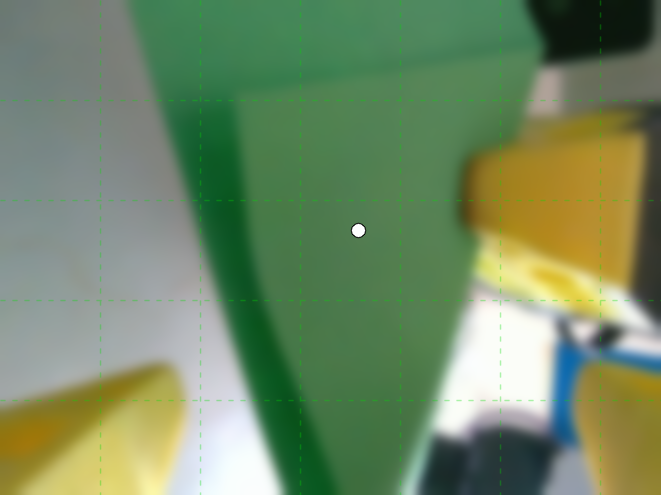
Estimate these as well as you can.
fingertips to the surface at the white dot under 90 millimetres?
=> Yes
